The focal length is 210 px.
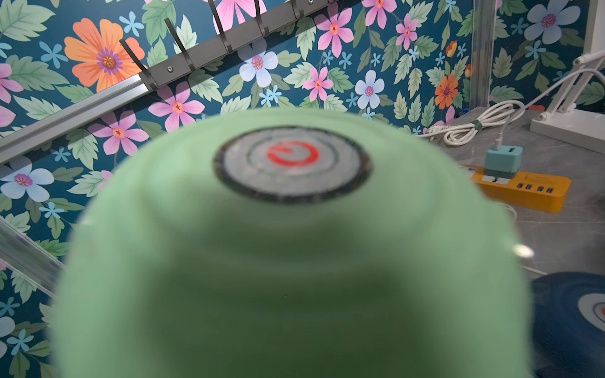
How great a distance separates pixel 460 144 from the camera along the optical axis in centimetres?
52.5

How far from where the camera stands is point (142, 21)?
0.371 metres

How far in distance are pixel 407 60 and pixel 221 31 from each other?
1.519 feet

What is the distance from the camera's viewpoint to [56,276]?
46.1cm

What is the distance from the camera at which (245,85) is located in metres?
0.460

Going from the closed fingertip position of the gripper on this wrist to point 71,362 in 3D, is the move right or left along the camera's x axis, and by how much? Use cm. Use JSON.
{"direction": "left", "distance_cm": 6.6}

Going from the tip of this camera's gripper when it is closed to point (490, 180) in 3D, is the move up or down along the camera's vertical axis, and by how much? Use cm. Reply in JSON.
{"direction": "up", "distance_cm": 6.8}

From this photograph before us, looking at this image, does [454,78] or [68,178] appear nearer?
[68,178]

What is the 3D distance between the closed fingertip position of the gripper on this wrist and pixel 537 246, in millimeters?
400

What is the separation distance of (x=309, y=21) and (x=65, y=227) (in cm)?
65.7

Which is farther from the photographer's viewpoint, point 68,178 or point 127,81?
point 68,178

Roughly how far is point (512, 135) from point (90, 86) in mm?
885

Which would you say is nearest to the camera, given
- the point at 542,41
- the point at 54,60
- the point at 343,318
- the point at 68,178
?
the point at 343,318

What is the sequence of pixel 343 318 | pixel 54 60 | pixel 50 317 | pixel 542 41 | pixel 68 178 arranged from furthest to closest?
pixel 542 41
pixel 50 317
pixel 68 178
pixel 54 60
pixel 343 318

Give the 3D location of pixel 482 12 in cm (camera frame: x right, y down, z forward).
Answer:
(49.7, -43.5, 55.0)

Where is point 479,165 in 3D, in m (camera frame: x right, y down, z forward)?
(0.405, -0.052, 0.456)

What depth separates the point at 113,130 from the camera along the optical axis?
16.32 inches

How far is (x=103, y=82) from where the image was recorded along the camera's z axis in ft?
1.256

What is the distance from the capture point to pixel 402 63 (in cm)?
54.9

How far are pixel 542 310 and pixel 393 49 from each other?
559mm

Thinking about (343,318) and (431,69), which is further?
(431,69)

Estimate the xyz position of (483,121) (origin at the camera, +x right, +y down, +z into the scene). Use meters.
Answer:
(0.483, -0.165, 0.533)

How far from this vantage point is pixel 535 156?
422 millimetres

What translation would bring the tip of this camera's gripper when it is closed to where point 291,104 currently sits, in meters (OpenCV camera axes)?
(-0.001, -0.242, 0.405)

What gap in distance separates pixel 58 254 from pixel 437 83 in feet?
3.342

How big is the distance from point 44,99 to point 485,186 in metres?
0.788

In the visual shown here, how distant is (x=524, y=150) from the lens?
0.444 m
